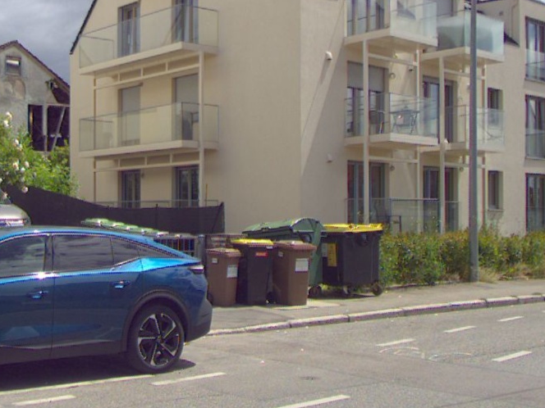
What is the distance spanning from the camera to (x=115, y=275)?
8019 mm

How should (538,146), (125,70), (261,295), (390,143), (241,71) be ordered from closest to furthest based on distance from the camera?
(261,295) < (241,71) < (390,143) < (125,70) < (538,146)

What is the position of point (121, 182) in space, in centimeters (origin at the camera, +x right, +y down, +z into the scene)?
(-529, -75, 2792)

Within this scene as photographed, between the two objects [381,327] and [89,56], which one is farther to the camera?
[89,56]

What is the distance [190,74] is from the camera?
83.5 feet

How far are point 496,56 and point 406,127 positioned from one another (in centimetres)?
612

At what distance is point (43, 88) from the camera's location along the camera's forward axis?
130 ft

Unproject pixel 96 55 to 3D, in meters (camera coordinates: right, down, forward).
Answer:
(-6.33, -5.18, 28.57)

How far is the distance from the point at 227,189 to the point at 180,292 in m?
15.5

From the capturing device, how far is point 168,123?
85.2 feet

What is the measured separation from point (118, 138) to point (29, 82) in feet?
44.8

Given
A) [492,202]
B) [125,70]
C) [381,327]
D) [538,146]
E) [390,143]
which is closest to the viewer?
[381,327]

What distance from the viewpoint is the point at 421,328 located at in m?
12.0

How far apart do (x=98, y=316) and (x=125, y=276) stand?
49 centimetres

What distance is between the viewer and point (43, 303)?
24.4 feet

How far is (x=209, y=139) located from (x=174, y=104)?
146 centimetres

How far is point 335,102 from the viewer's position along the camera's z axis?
78.1ft

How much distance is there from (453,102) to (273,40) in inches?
319

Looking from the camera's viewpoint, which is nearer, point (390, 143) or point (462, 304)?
point (462, 304)

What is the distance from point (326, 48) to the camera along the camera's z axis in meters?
23.5

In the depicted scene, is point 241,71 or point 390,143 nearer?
point 241,71

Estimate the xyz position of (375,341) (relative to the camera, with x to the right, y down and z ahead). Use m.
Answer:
(1.23, 1.65, 10.54)

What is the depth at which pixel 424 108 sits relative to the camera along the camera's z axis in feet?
90.8
